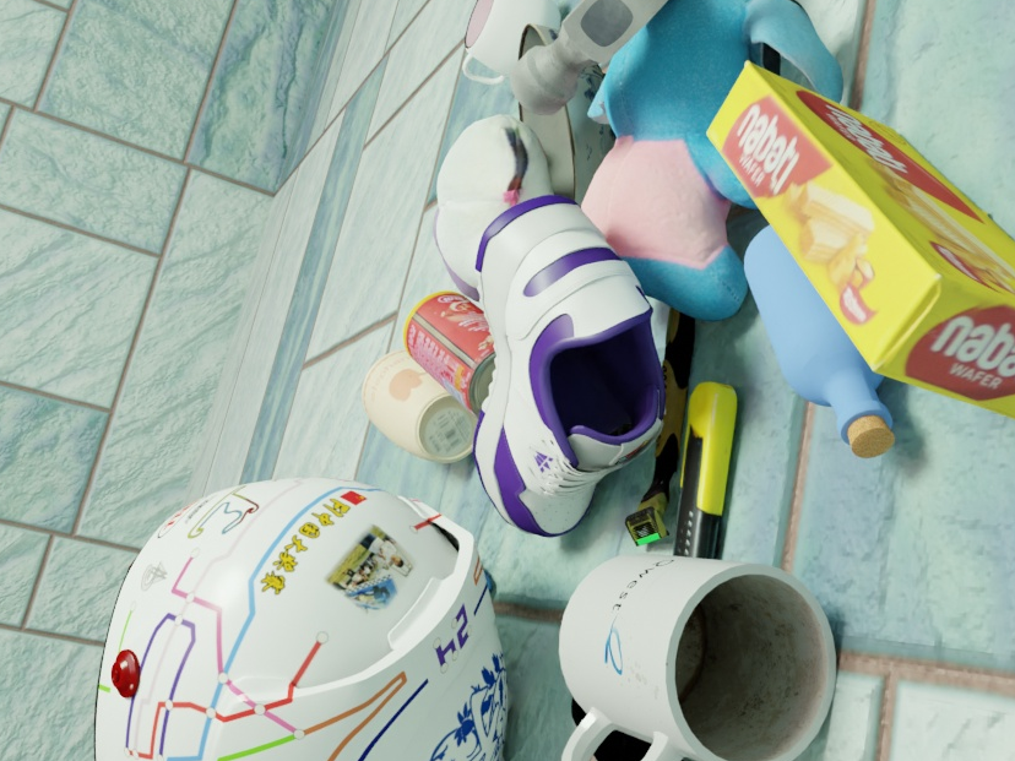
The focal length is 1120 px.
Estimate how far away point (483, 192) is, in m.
0.825
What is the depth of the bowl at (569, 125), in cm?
83.6
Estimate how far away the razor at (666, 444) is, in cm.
64.2
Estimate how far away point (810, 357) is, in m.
0.481
